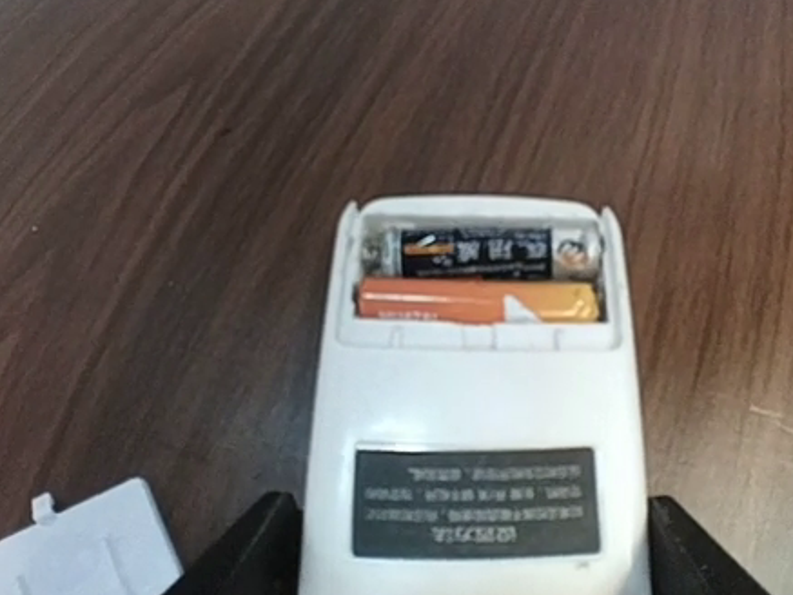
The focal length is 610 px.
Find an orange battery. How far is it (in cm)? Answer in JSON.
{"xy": [460, 302], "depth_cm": 10.7}
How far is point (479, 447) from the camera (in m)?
0.089
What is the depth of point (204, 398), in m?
0.110
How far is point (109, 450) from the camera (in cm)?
10.2
